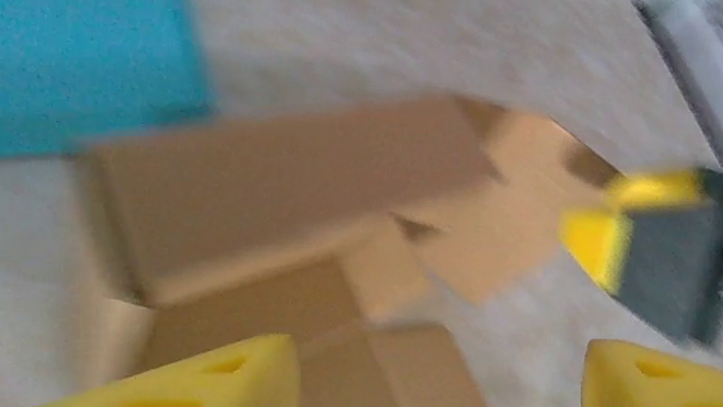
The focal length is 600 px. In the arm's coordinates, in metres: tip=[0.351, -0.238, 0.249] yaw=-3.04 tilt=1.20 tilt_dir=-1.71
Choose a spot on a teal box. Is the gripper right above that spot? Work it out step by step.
Teal box: pixel (80, 50)
Spot straight below the gripper: below the image
Error right in the image ≈ -0.103 m
Error up in the image ≈ 0.204 m
Image right, in the arm's axes = (cos(yaw), sin(yaw)) = (cos(-3.04), sin(-3.04)) = (-0.995, -0.101)
Image up, in the arm's axes = (-sin(yaw), cos(yaw)) = (0.101, -0.995)
Move = error right × image right + error up × image up = -0.103 × (-0.995, -0.101) + 0.204 × (0.101, -0.995) = (0.123, -0.193) m
Target = tip + move = (0.351, -0.238) + (0.123, -0.193) = (0.474, -0.431) m
Length of the move = √(0.123² + (-0.193)²) = 0.229 m
Lined up (within 0.02 m)? 0.229 ≥ 0.02, so no
